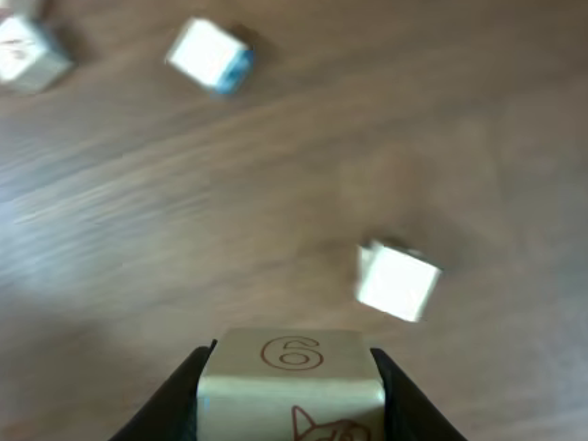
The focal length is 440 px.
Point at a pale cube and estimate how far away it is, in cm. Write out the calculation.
Pixel: (289, 387)
Opposite edges: (198, 391), (383, 391)
Size in the image = 383 - 198 = 185 px
Physical size ≈ 3.1 cm
Depth = focal length * physical size / size in the image = 440 * 3.1 / 185 = 7.4 cm
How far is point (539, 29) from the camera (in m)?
0.268
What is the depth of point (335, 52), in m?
0.276
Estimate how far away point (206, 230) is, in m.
0.285
